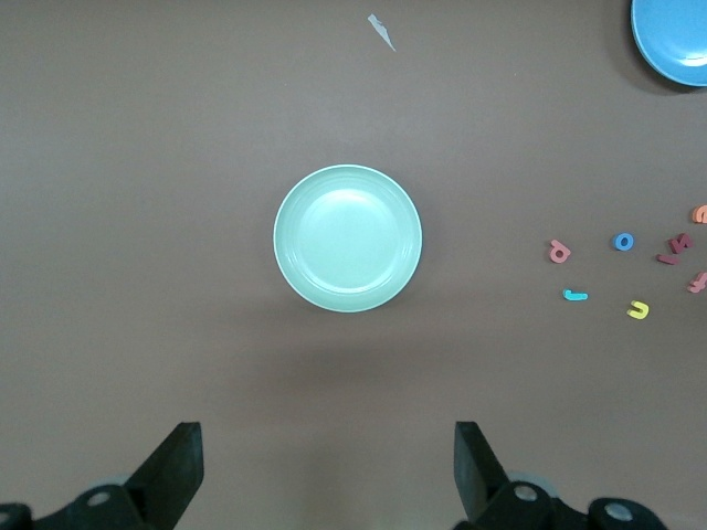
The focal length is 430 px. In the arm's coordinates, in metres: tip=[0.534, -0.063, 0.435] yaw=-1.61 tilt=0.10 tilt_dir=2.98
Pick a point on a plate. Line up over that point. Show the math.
Plate: pixel (347, 236)
Going straight down, the gripper lands at: (353, 256)
Gap right in the picture ≈ -0.007 m
Gap up in the picture ≈ 0.028 m
Picture right, in the arm's axes = (cos(yaw), sin(yaw)) = (cos(-1.61), sin(-1.61)) = (-0.039, -0.999)
Picture up, in the arm's axes = (-sin(yaw), cos(yaw)) = (0.999, -0.039)
Move = gap right · picture right + gap up · picture up = -0.007 · (-0.039, -0.999) + 0.028 · (0.999, -0.039) = (0.028, 0.006) m
Target = tip + move = (0.534, -0.063) + (0.028, 0.006) = (0.562, -0.057) m
Length of the move = √(0.028² + 0.006²) = 0.029 m
Already lined up (within 0.02 m)? 0.029 ≥ 0.02, so no
